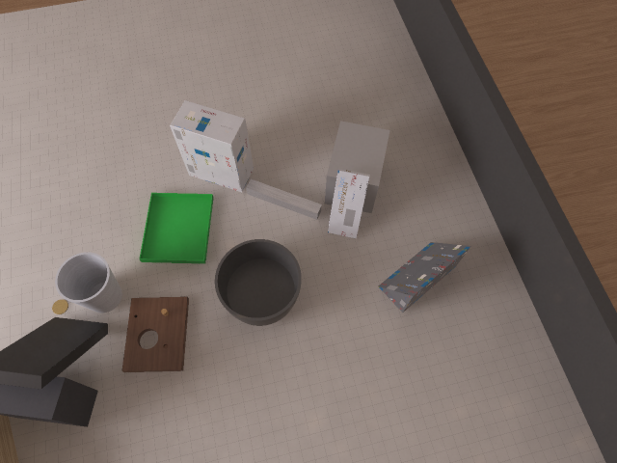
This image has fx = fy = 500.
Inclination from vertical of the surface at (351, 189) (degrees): 28 degrees
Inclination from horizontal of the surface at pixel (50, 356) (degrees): 54 degrees
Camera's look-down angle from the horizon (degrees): 64 degrees
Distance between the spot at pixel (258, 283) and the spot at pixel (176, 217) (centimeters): 18.0 centimeters
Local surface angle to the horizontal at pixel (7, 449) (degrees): 90 degrees
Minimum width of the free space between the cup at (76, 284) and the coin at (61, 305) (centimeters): 2.9 centimeters
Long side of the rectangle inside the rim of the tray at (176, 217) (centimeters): 11.7 centimeters
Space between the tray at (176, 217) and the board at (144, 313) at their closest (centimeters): 5.8 centimeters
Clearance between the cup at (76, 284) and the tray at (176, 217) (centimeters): 4.6 centimeters
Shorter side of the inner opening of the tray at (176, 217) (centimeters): 9.8 centimeters
